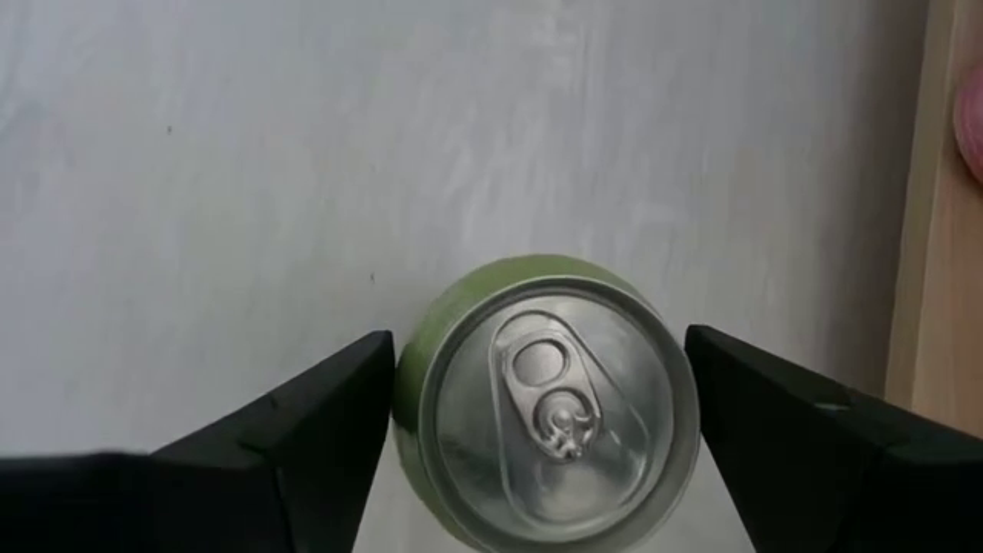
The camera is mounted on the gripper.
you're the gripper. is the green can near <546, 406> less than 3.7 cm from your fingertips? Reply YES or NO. YES
